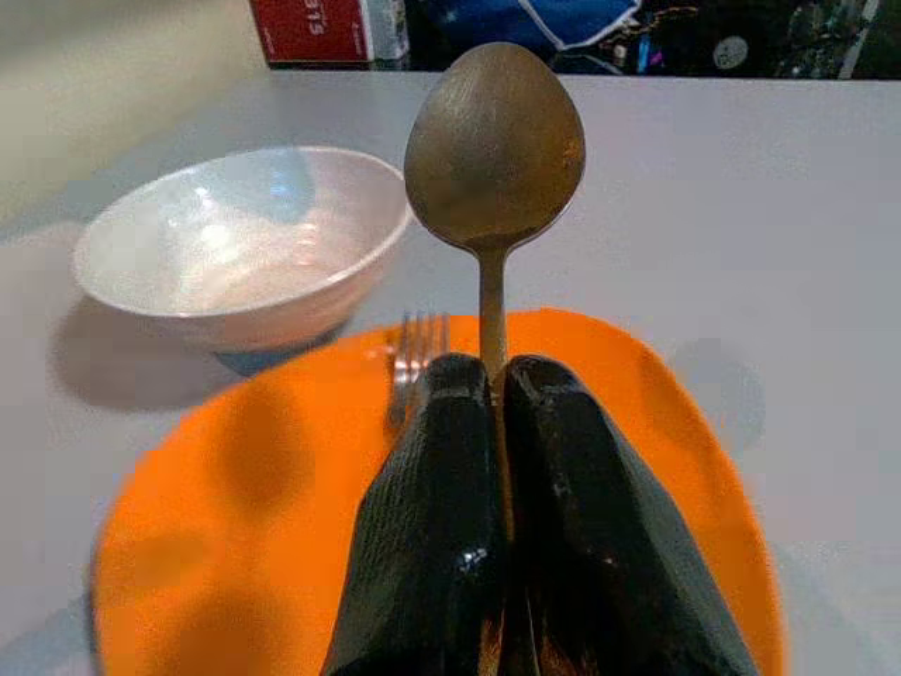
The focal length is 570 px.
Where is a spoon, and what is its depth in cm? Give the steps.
Pixel: (492, 157)
Edge pixels: (406, 174), (543, 229)
Apparent size = √((543 − 406)² + (229 − 174)²) = 148 px
True size ≈ 3.6 cm
Distance from the camera = focal length × true size ÷ apparent size = 570 × 3.6 ÷ 148 = 13.9 cm
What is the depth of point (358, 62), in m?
0.722
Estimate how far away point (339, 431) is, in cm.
23.3
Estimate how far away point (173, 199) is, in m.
0.303
